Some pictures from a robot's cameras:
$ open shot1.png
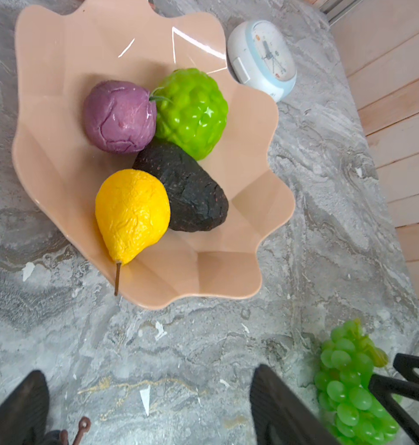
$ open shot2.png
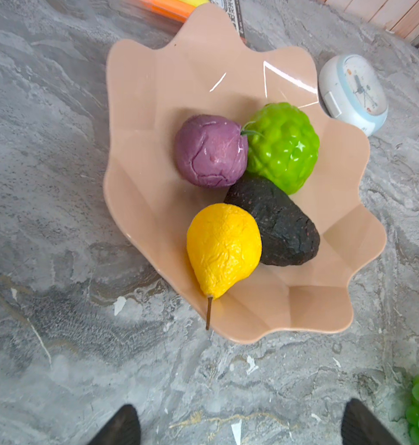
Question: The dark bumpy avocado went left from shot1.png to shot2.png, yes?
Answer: No

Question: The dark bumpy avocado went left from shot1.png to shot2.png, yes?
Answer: No

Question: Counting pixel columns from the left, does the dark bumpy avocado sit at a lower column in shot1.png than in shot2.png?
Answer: Yes

